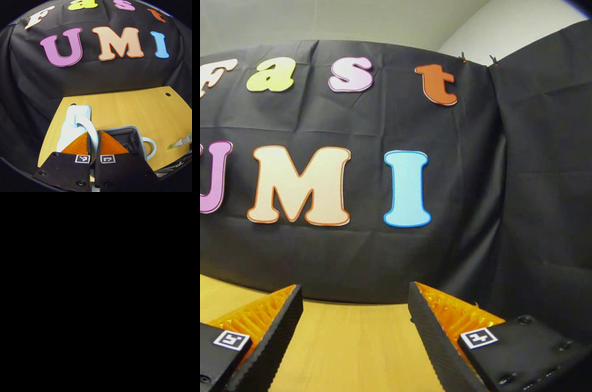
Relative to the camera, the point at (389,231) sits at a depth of 71.9 centimetres.
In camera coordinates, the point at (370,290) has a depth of 69.6 centimetres.
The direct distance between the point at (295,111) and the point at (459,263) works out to 93.8 centimetres.
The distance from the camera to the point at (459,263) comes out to 80.9 centimetres.
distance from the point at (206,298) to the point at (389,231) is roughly 72.9 centimetres
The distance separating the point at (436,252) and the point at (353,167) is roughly 46.4 centimetres.
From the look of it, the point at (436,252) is 75.8 centimetres from the camera.
